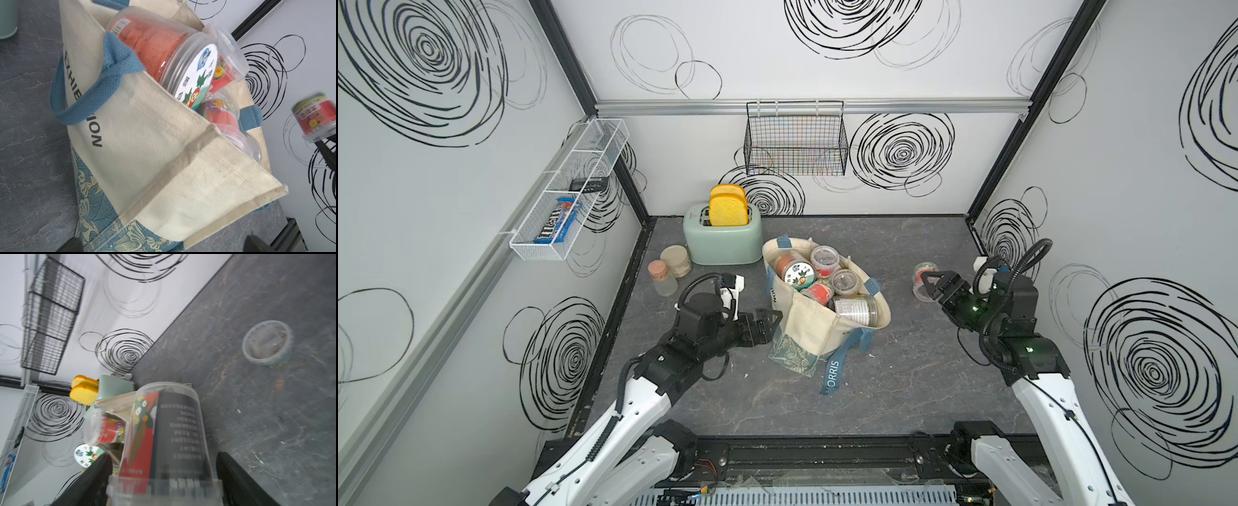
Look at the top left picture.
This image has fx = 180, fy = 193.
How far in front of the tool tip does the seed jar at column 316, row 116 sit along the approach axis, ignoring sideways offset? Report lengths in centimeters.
22.8
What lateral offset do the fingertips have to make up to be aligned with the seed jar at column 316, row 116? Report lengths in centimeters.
right: 26.6
